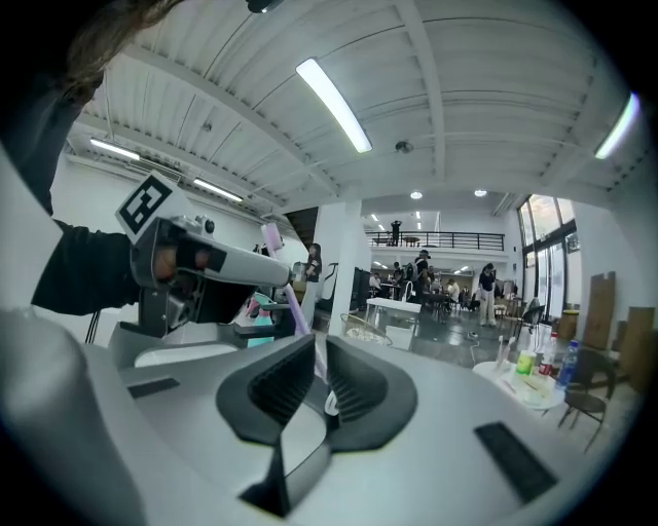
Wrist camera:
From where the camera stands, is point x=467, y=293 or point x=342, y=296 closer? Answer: point x=342, y=296
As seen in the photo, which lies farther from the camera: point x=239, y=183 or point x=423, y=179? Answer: point x=239, y=183
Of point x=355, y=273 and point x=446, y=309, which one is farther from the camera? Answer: point x=446, y=309
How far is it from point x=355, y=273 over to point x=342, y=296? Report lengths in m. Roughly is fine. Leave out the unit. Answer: 0.6
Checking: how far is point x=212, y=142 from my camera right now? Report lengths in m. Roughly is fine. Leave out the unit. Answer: 1.7
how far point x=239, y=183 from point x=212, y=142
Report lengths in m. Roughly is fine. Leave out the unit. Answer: 1.1
